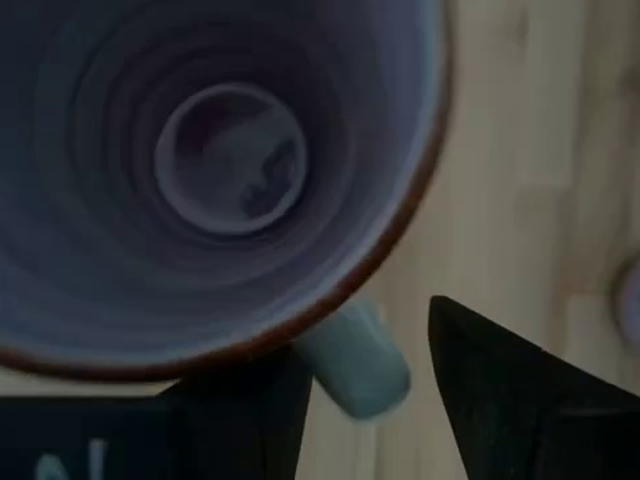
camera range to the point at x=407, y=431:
30.2cm
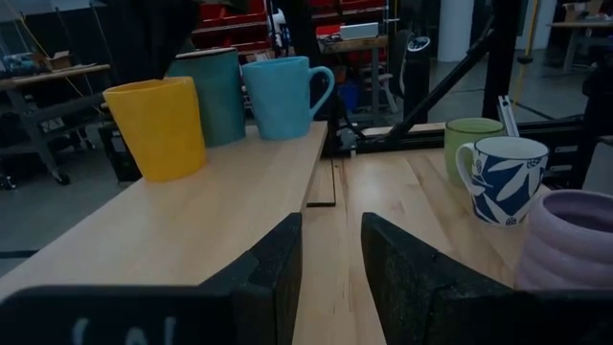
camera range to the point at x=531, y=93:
382.3cm
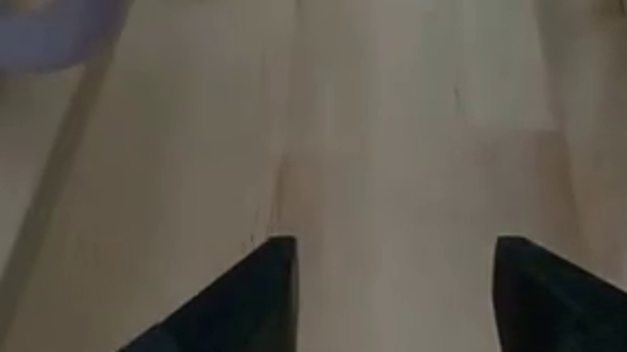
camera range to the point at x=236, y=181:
33.5cm
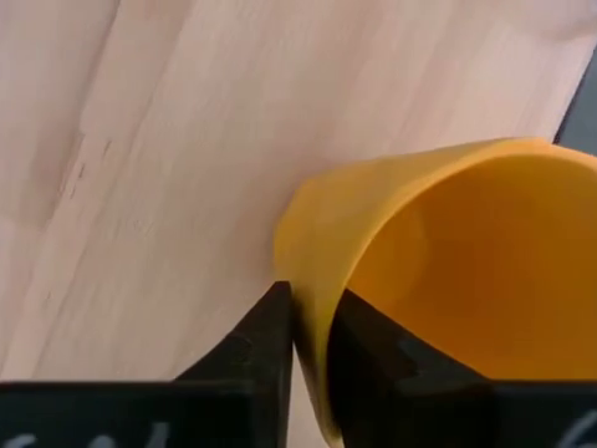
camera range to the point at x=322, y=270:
9.1cm
